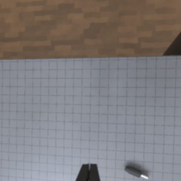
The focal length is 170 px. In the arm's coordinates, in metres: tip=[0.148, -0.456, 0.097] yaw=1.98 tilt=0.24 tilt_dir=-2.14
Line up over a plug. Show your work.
Plug: pixel (135, 172)
Spot straight below the gripper: (101, 146)
Error right in the picture: about 0.048 m
Error up in the picture: about -0.033 m
Picture right, in the arm's axes = (cos(yaw), sin(yaw)) = (cos(1.98), sin(1.98)) = (-0.398, 0.917)
Picture up, in the arm's axes = (-sin(yaw), cos(yaw)) = (-0.917, -0.398)
Move = error right * picture right + error up * picture up = 0.048 * (-0.398, 0.917) + (-0.033) * (-0.917, -0.398) = (0.011, 0.057) m
Target = tip + move = (0.148, -0.456) + (0.011, 0.057) = (0.159, -0.399) m
Length of the move = sqrt(0.011^2 + 0.057^2) = 0.058 m
Lined up already (within 0.02 m)? 0.058 >= 0.02, so no
